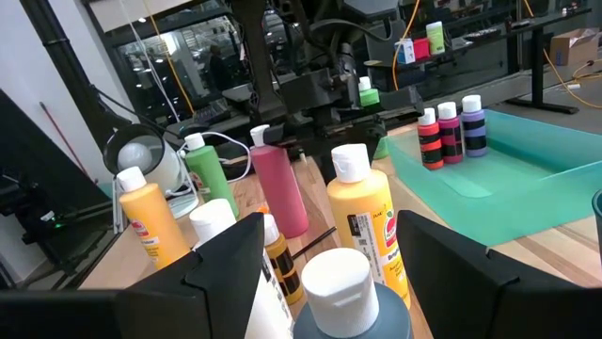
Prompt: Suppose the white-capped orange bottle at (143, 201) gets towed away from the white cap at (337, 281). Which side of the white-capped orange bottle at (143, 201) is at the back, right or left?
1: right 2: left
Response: 1

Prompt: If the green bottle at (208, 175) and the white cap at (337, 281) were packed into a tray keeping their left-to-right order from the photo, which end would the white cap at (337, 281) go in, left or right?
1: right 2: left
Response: 1

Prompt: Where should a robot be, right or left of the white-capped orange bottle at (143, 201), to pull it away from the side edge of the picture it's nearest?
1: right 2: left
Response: 1

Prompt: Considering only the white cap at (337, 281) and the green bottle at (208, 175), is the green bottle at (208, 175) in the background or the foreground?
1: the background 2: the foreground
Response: 1

